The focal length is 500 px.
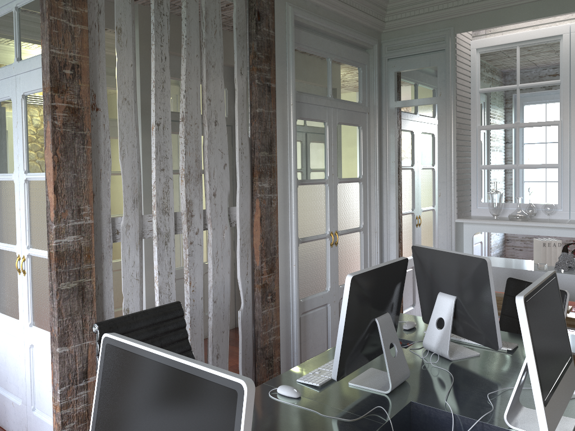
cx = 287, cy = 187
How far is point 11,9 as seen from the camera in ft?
9.50

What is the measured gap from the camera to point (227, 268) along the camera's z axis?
9.59ft

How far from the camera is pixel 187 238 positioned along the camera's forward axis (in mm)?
2689

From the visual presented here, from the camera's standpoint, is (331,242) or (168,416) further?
(331,242)

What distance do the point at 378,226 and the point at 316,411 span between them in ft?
8.41

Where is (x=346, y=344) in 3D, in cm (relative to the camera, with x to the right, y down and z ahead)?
(22, 59, 187)

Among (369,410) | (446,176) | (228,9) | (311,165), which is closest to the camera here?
(369,410)

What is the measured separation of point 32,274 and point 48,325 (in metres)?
0.32

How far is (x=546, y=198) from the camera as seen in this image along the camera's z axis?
12.6 feet

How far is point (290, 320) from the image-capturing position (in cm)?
333

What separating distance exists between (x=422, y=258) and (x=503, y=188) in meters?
1.94

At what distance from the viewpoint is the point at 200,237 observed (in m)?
2.76

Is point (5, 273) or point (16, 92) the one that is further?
point (5, 273)

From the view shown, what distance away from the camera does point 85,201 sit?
7.15ft

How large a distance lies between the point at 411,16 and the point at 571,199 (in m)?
1.88

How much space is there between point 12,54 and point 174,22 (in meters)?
1.71

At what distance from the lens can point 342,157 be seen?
3.93 meters

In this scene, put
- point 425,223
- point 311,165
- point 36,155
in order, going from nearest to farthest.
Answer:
point 36,155 → point 311,165 → point 425,223

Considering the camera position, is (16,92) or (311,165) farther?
(311,165)

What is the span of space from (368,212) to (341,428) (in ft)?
8.72

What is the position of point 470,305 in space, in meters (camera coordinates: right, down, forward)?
(0.82, 0.53, 2.23)

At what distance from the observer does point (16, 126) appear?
2882 mm

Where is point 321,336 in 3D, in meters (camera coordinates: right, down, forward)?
(0.25, 1.12, 3.71)
